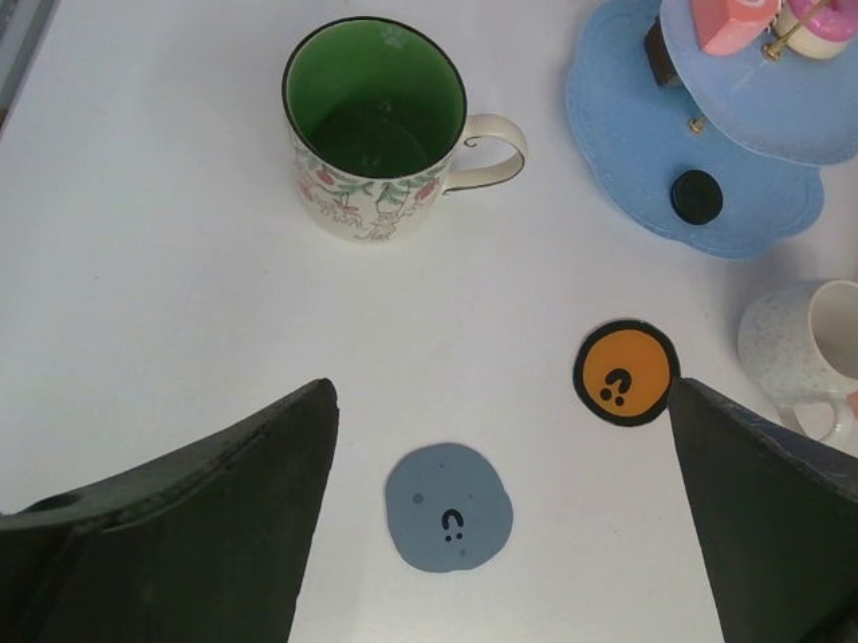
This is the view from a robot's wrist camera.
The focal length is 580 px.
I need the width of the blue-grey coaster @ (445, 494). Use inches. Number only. 3.2
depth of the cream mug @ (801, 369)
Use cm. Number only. 41.0
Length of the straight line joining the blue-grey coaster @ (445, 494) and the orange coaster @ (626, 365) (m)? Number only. 0.168
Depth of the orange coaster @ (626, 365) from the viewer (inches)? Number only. 17.6
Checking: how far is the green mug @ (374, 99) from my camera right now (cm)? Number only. 39.4
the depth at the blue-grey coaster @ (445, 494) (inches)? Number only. 15.3
